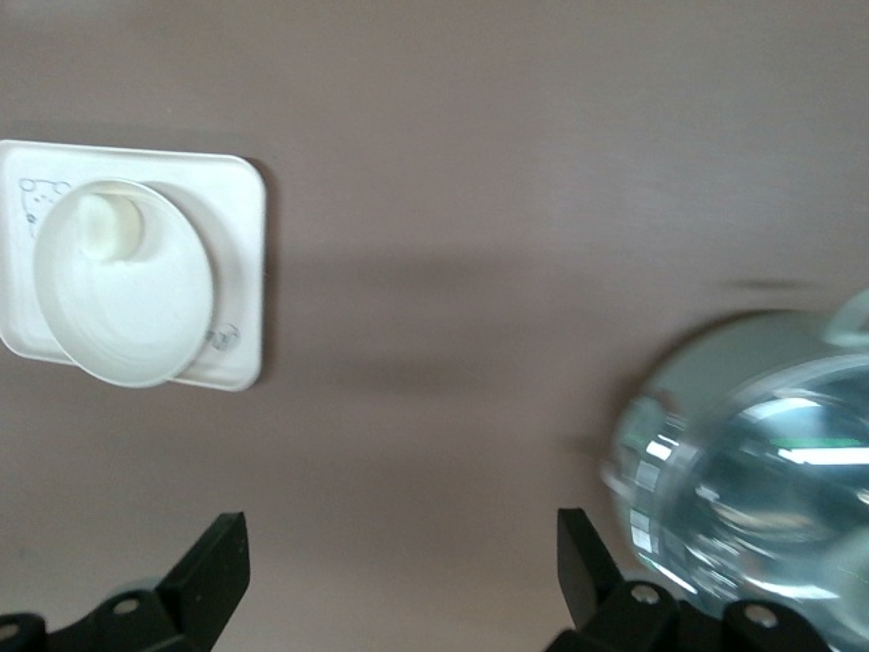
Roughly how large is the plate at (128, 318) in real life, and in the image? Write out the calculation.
Real size ~ 20.6 cm
Edge pixels: (81, 186), (167, 379)
Size in pixels = sqrt((167 - 81)**2 + (379 - 186)**2) = 211 px
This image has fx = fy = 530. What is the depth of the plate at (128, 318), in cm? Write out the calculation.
Distance from the camera = focal length * real size / size in pixels = 530 * 20.6 / 211 = 51.7 cm
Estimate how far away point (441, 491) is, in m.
0.50
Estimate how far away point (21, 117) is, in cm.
51.8
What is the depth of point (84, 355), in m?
0.54
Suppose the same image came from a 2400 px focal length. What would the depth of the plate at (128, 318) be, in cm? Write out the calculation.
Distance from the camera = focal length * real size / size in pixels = 2400 * 20.6 / 211 = 234.3 cm
